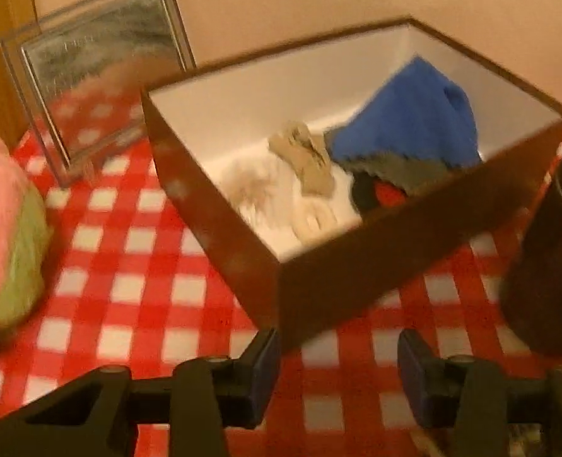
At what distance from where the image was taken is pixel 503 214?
427mm

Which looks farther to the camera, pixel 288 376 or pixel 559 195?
pixel 288 376

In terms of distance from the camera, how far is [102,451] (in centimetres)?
6.3

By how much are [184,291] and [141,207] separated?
11.7cm

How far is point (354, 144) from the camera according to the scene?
491mm

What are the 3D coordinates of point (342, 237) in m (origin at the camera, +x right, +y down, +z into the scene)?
(0.036, 0.005, 0.278)

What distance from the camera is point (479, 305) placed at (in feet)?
1.24

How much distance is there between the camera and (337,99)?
0.55 m

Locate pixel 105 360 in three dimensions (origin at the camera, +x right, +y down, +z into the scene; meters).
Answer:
(-0.141, 0.103, 0.345)

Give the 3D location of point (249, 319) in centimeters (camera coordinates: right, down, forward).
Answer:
(-2.6, 7.2, 37.4)

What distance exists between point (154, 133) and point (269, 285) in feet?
0.66

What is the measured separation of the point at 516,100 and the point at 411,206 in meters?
0.24

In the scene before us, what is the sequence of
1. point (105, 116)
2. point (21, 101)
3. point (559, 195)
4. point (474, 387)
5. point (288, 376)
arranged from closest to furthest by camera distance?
point (474, 387) < point (559, 195) < point (288, 376) < point (21, 101) < point (105, 116)

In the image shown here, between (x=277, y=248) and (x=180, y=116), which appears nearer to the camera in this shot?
(x=277, y=248)

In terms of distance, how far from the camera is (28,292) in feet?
1.12

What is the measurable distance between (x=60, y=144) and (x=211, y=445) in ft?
1.53

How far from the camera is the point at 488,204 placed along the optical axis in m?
0.38

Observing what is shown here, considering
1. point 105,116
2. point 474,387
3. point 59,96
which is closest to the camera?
point 474,387

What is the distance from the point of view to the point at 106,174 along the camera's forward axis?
500 millimetres

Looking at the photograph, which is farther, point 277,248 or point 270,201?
point 270,201

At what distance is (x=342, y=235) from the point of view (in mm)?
277

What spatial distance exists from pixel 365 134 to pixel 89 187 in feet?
1.00

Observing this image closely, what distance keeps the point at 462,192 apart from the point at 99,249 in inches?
12.80
